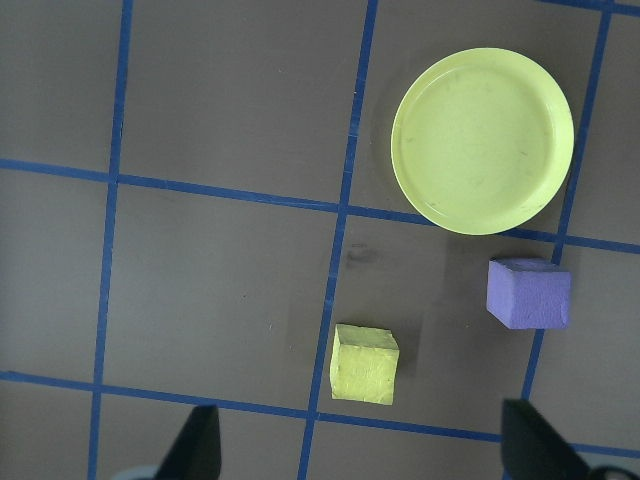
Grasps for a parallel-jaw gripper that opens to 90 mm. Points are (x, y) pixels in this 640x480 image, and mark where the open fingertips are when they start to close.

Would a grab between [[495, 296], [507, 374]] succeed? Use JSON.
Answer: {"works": false, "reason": "finger_hits_object"}

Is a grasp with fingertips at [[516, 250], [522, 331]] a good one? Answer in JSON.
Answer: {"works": true}

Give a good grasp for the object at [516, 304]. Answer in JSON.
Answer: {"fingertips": [[510, 330], [537, 252]]}

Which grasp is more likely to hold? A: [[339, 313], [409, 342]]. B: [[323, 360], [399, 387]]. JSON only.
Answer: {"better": "B", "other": "slips"}

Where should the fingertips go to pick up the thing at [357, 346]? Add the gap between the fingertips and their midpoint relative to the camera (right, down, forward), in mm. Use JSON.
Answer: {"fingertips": [[324, 357], [401, 365]], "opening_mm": 81, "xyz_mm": [41, 128, 486]}

